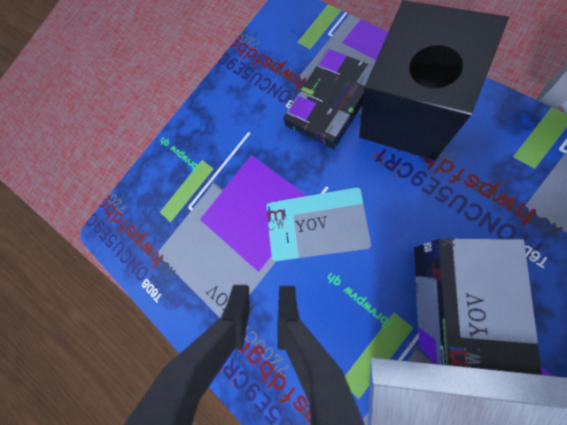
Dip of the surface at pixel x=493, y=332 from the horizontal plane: 0°
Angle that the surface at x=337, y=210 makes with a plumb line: 90°
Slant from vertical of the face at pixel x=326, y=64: 90°
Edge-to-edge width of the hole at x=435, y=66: 3 cm
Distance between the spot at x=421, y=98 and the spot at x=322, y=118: 9 cm
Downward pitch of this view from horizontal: 73°
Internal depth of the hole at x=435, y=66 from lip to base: 2 cm
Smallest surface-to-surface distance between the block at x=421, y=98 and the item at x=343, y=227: 5 cm
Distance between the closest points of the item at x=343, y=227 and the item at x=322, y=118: 4 cm
